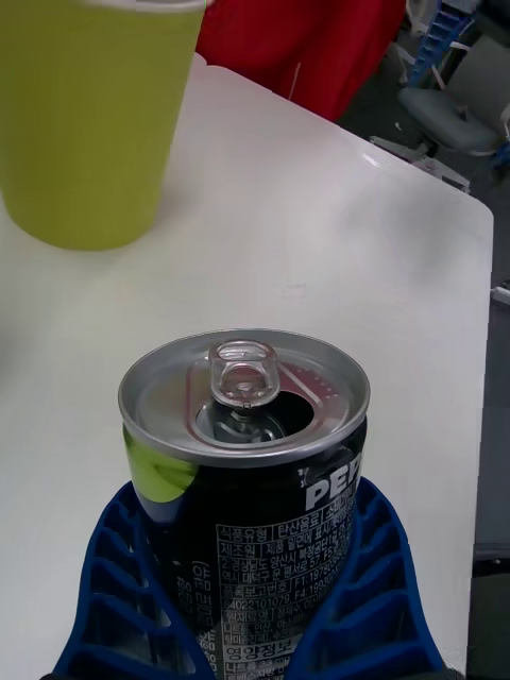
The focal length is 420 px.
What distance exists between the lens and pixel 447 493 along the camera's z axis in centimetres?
38.5

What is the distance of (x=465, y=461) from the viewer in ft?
1.351

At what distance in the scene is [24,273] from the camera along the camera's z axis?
392 millimetres

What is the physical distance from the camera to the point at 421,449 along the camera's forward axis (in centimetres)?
40.5

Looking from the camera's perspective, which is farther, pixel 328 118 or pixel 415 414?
pixel 328 118

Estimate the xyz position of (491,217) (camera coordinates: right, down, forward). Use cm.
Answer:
(41.4, -21.7, 72.0)

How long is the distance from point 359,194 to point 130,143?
16.05 inches

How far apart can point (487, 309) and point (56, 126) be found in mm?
542

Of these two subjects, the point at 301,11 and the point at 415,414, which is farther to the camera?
the point at 301,11

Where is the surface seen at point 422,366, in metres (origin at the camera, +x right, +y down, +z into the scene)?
(0.190, 0.027, 0.470)

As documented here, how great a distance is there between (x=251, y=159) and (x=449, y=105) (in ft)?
6.890

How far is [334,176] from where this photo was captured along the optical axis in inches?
25.69

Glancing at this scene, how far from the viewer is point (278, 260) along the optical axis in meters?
0.502

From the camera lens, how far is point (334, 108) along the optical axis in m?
0.813

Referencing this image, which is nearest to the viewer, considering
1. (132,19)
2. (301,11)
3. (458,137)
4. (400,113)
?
(132,19)

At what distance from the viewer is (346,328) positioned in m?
0.469

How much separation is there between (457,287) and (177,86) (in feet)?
1.443

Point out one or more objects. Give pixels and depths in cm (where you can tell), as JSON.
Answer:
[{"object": "green bin", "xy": [91, 117], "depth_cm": 30.4}, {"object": "can", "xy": [251, 446]}]
